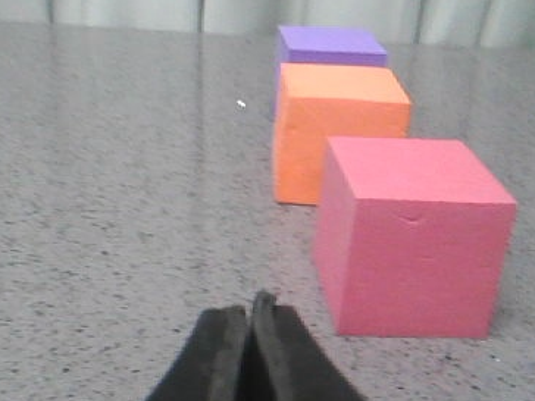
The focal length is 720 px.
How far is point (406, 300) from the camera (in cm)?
27.6
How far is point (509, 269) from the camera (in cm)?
33.5
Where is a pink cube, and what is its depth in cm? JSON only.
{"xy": [416, 216], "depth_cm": 26.0}
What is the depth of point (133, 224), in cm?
35.2
